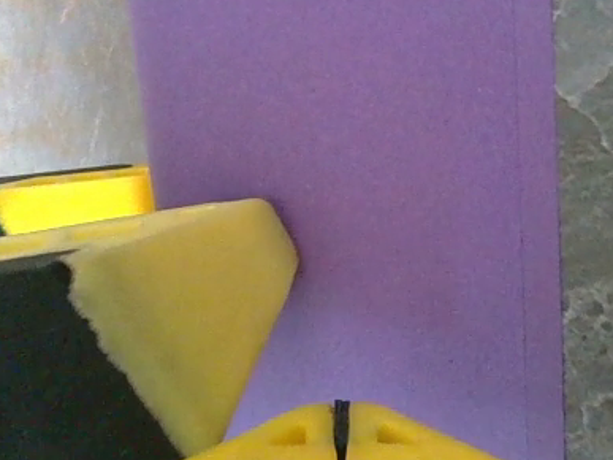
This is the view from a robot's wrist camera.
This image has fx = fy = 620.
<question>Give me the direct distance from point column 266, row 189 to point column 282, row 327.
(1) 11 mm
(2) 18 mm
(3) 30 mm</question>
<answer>3</answer>
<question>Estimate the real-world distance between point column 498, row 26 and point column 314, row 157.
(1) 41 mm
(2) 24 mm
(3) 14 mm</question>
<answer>1</answer>
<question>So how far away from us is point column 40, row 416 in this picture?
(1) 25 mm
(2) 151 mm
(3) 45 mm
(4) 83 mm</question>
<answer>4</answer>
